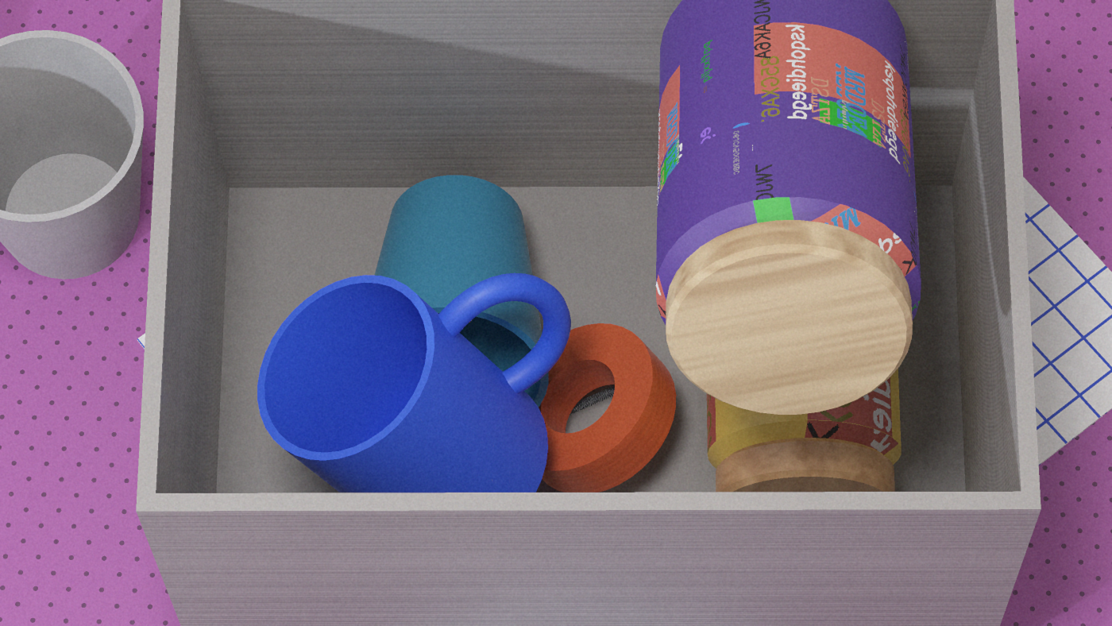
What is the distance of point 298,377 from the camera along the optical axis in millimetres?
1242

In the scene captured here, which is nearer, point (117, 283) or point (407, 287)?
point (407, 287)

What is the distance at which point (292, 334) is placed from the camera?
1.23 metres

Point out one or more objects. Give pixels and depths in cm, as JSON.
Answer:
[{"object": "mug", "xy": [377, 368], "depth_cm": 127.1}]

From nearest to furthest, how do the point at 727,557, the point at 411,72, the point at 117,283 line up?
the point at 727,557, the point at 411,72, the point at 117,283

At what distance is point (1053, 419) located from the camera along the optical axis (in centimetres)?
133.0

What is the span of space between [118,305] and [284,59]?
0.15 m

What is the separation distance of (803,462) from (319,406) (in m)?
0.18

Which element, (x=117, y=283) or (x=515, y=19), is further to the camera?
(x=117, y=283)

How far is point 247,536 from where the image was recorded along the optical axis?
1.17m

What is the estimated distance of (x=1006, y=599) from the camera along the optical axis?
1.23 metres

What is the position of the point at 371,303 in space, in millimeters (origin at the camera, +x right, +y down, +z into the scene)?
(-67, -3, 1238)

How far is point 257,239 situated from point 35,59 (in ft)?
0.37

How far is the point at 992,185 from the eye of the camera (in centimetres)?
122.1

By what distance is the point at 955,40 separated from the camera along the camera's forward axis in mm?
1248

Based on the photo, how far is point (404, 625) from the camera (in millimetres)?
1259

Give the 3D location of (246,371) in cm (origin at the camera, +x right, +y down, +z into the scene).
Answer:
(-12.1, 2.3, 133.9)

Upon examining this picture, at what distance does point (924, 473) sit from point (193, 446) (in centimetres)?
28.2
